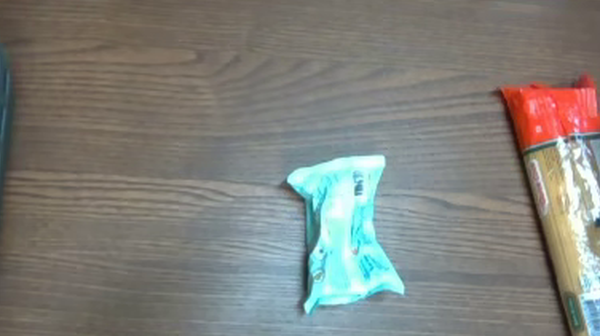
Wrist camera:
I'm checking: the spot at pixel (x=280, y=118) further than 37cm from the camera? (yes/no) Yes.
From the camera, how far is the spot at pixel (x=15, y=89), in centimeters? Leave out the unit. 44.9
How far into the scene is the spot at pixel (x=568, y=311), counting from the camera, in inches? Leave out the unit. 17.7
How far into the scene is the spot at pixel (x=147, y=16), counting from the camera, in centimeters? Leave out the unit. 48.4
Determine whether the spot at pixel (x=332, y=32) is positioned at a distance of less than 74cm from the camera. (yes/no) Yes.
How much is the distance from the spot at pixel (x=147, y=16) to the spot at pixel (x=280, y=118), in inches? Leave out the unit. 6.1
